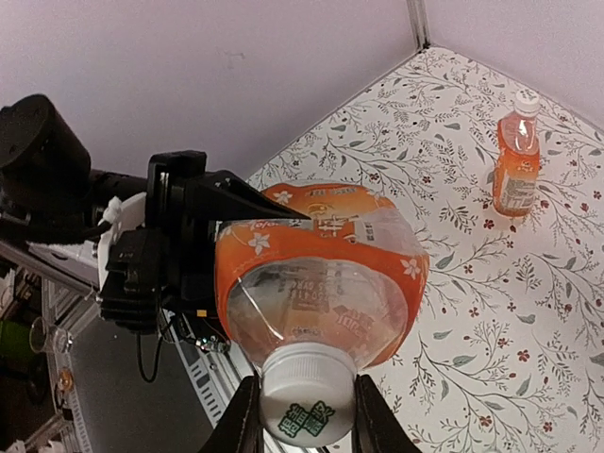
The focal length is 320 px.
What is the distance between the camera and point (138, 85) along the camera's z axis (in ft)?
1.504

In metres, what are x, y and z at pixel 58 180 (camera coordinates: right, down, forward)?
(-0.152, -0.027, 0.158)

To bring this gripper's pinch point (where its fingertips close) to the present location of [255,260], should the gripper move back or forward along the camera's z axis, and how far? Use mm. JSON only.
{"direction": "forward", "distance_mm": 38}

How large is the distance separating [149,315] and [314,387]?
0.078 meters

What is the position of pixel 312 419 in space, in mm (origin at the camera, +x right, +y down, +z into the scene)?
(3, 55, 79)

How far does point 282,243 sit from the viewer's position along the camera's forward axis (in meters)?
0.138

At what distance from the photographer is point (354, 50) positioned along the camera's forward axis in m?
0.641

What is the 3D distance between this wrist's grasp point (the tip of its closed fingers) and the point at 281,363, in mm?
16

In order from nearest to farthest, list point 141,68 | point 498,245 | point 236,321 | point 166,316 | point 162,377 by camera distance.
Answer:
point 236,321 → point 498,245 → point 141,68 → point 162,377 → point 166,316

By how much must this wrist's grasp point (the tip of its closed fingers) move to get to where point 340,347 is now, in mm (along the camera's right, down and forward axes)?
(11, -12, 6)

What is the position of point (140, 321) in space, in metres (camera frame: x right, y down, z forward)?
(-0.068, 0.040, 0.118)

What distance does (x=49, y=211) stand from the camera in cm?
16.5

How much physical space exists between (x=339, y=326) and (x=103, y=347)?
685mm

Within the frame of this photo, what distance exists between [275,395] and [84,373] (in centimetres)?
73.9

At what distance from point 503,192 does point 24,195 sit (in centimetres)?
49.0

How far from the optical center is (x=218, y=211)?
179 millimetres

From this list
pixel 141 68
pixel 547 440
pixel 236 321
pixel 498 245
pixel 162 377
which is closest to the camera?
pixel 236 321

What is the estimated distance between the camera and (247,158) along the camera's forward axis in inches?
26.42

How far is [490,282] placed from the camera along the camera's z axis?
0.386 meters

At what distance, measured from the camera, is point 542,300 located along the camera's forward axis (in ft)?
1.126

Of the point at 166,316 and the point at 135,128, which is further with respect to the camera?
the point at 166,316

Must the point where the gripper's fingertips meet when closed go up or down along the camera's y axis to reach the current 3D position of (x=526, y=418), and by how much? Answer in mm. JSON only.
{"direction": "down", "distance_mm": 188}

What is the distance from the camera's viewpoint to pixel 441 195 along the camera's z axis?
476 millimetres

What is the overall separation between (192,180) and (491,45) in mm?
694

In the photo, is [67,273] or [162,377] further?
[67,273]

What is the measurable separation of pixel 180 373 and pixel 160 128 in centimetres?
43.3

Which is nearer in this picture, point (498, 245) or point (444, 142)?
point (498, 245)
